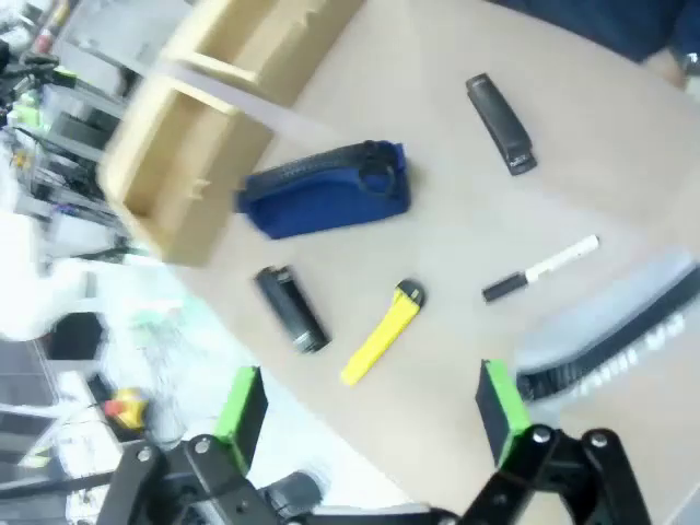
Q: Can you measure the navy pouch at (323, 191) to the marker at (541, 268)?
1: 25 centimeters
2: 13 centimeters
A: 1
Q: How far into the scene is the marker at (541, 268), counting from the camera?
1: 57 centimeters
2: 37 centimeters
3: 88 centimeters
A: 2
Q: If I'm looking through this camera, how far away is the navy pouch at (323, 191)?
1: 43 centimeters
2: 81 centimeters
A: 1
Q: i need the depth for the spot at pixel (263, 118)
1: 26 centimeters
2: 12 centimeters
3: 56 centimeters
A: 3
Q: Is the spot at pixel (136, 403) or is the spot at pixel (252, 32) the farther one from the camera?
1: the spot at pixel (252, 32)
2: the spot at pixel (136, 403)
A: 2
Q: Farther one, the spot at pixel (473, 342) or the spot at pixel (231, 135)?
1: the spot at pixel (231, 135)
2: the spot at pixel (473, 342)
A: 1
Q: What's the depth to the spot at pixel (208, 65)?
1: 100 centimeters
2: 195 centimeters
3: 51 centimeters
A: 3
